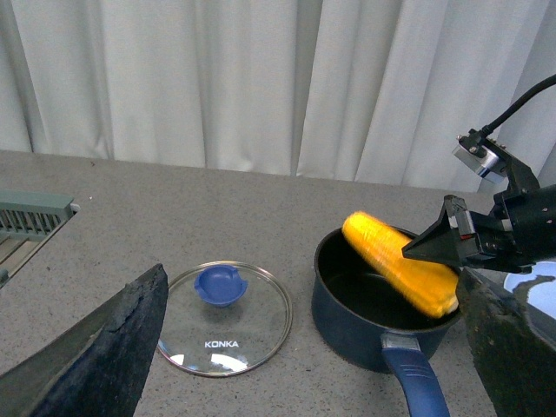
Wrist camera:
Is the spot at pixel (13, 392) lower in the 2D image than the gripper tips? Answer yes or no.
Yes.
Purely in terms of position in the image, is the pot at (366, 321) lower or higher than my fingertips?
The pot at (366, 321) is lower in the image.
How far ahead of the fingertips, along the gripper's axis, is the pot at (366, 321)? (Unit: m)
Something like 0.153 m.
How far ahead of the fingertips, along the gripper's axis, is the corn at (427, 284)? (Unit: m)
Something like 0.173 m.
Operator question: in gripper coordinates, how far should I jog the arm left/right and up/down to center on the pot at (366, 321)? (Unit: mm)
Shift 74 mm to the right and 184 mm down.
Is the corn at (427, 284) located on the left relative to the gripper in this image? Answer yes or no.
no
